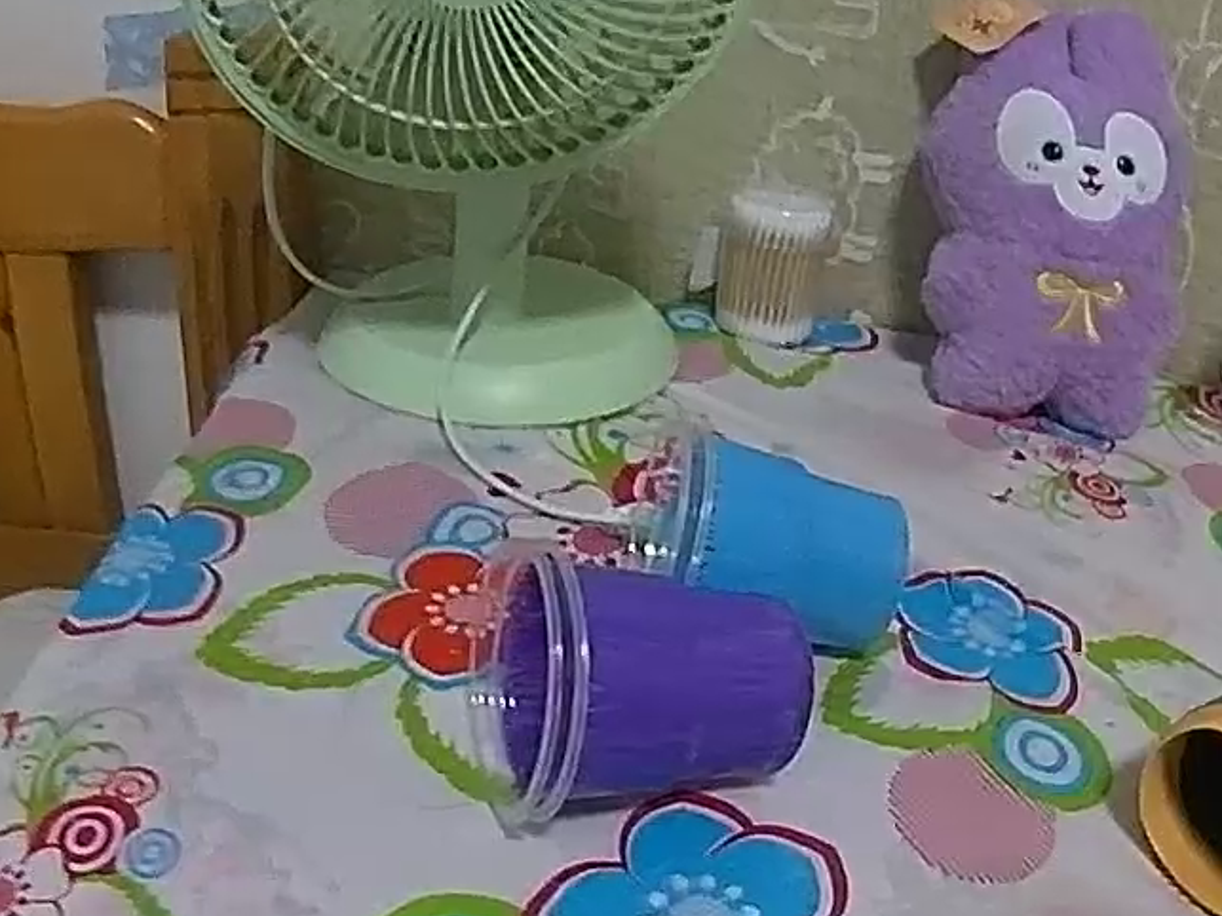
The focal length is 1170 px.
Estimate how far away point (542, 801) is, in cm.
30.2
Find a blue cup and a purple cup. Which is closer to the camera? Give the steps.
Blue cup: pixel (749, 519), depth ≈ 34.7 cm
Purple cup: pixel (622, 683), depth ≈ 28.9 cm
Compare the depths: 28.9 < 34.7
Closer to the camera: purple cup
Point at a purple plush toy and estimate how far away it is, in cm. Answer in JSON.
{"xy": [1055, 160], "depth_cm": 49.8}
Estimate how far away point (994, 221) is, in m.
0.517
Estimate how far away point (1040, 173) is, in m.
0.501
